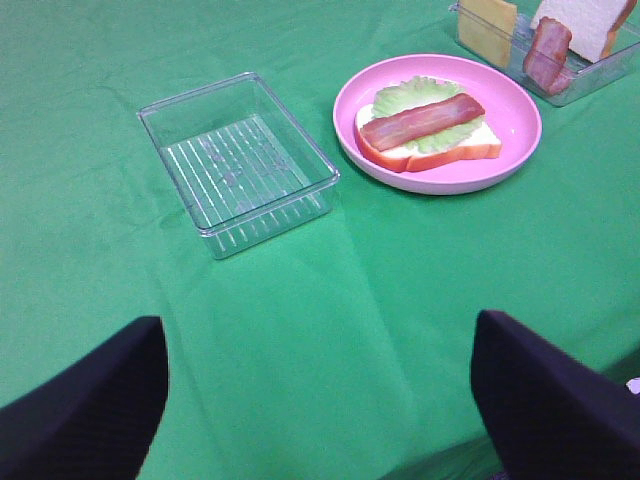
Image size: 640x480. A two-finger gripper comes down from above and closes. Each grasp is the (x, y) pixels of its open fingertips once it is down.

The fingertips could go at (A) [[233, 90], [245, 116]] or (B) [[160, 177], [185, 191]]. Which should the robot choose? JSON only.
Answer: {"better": "A", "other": "finger_hits_object"}

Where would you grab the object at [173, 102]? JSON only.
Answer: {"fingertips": [[156, 192], [188, 176]]}

